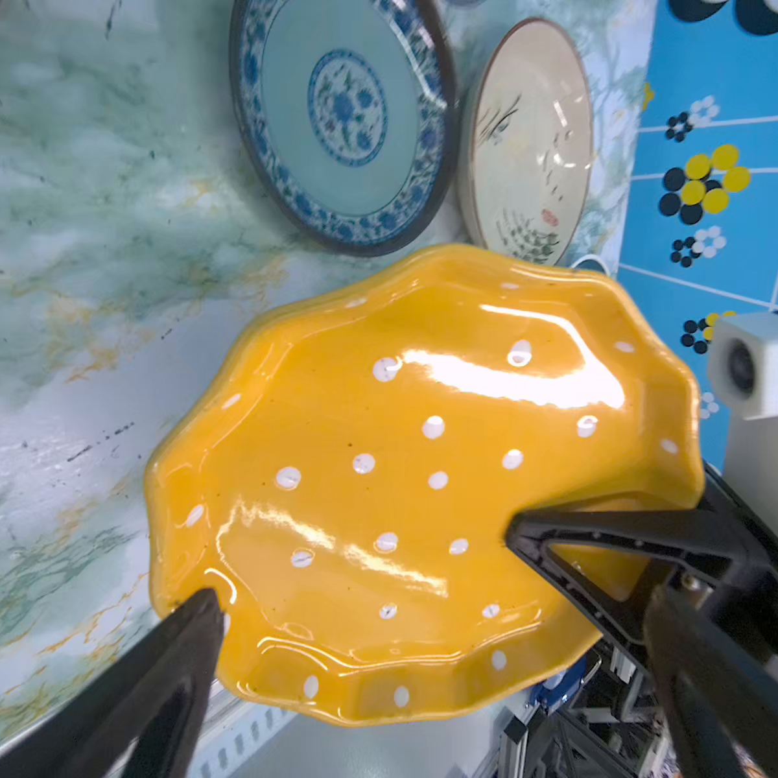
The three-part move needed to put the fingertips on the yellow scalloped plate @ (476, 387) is 1.7 cm right, 1.2 cm up and 7.2 cm forward.
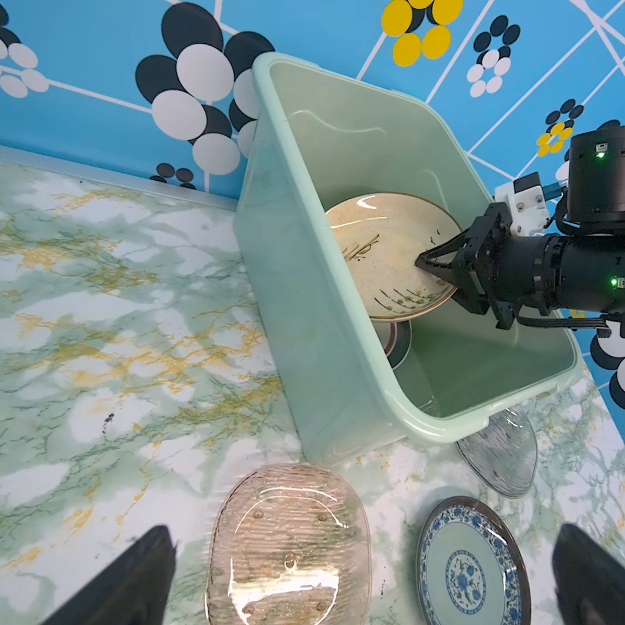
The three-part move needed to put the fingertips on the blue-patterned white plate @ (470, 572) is 12.2 cm right, 32.9 cm down and 20.1 cm forward.
